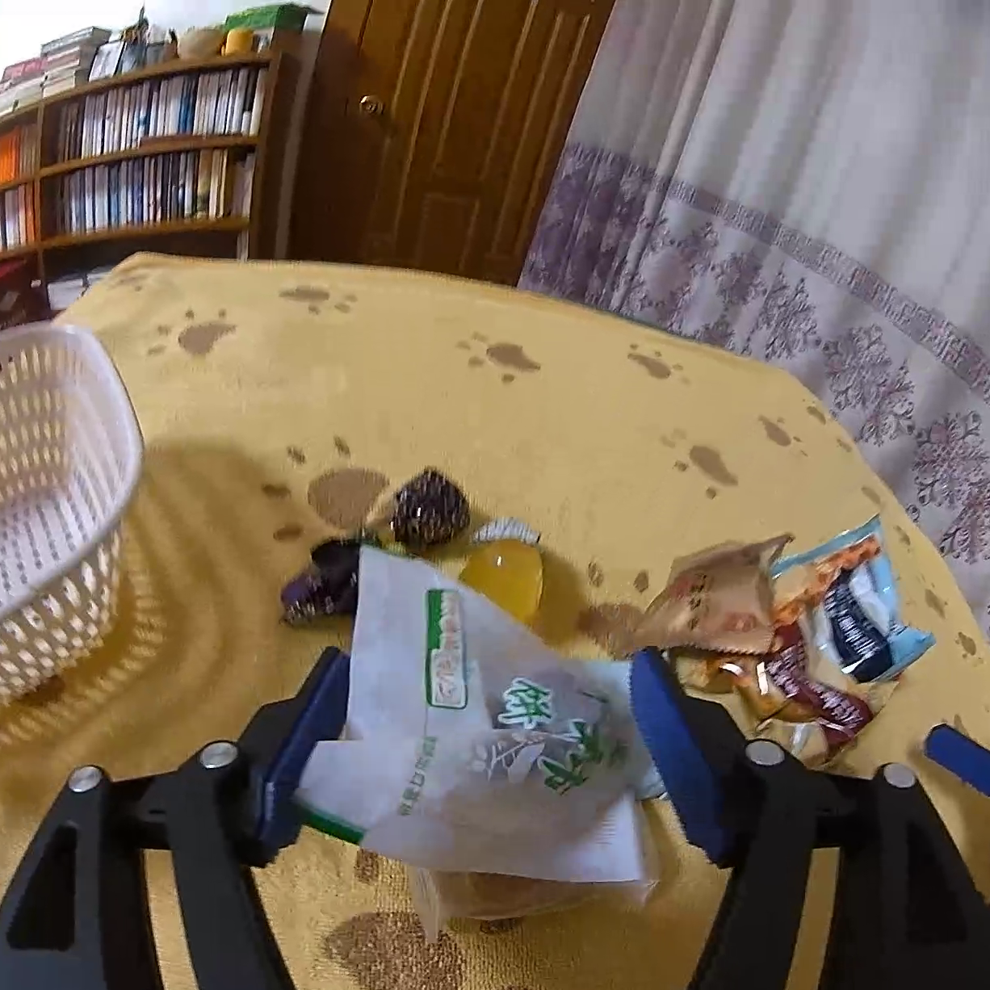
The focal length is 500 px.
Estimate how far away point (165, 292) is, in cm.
29.8
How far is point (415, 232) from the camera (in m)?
1.402
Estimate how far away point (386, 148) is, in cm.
117.2
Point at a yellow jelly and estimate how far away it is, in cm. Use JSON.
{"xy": [503, 570], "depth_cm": 16.9}
